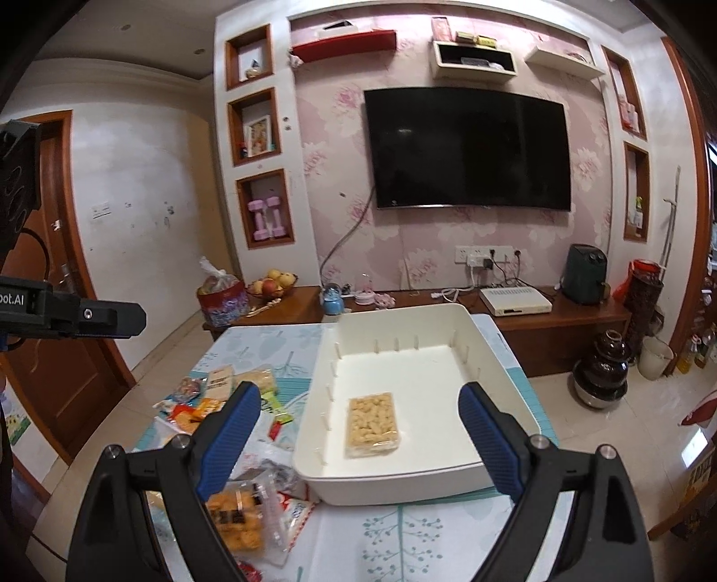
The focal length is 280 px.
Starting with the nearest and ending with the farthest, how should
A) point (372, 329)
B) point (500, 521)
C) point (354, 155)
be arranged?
point (500, 521) < point (372, 329) < point (354, 155)

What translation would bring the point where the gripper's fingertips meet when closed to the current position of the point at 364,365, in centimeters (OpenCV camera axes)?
(0.7, 6.6, 35.2)

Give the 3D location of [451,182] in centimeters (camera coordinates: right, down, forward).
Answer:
(44.4, -60.8, 116.8)

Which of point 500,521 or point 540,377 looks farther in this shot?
point 540,377

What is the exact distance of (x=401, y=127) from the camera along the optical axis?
1080 millimetres

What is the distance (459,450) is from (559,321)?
1.108 metres

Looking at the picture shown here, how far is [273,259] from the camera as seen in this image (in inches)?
55.42

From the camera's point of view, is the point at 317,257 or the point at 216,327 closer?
the point at 216,327

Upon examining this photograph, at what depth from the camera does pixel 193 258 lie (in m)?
2.284

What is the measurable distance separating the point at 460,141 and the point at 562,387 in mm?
1356

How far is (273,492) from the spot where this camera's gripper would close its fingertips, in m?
0.195

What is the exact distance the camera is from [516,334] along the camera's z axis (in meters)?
1.088

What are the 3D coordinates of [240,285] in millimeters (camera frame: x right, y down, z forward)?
(-525, -100, 1127)

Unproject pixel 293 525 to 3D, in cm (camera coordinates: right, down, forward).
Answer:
(-7.1, 23.3, 21.9)

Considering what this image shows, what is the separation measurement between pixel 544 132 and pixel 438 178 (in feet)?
2.238

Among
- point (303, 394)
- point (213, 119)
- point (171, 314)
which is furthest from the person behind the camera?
point (213, 119)

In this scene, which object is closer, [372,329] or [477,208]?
[372,329]

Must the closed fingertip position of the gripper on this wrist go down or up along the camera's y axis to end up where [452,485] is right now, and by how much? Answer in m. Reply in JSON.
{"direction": "down", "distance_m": 0.137}

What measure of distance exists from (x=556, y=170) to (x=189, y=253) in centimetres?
293.1

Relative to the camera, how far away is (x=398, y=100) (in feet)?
3.332

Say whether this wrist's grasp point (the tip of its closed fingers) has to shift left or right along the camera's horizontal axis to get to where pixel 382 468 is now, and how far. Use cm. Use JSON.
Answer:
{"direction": "right", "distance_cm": 2.6}

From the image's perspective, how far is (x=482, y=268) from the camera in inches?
54.26

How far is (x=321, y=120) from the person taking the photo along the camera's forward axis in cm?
115.1

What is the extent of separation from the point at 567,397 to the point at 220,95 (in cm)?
243.5

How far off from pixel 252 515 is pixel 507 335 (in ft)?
3.867

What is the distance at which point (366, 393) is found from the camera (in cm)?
41.9

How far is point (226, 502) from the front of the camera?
206mm
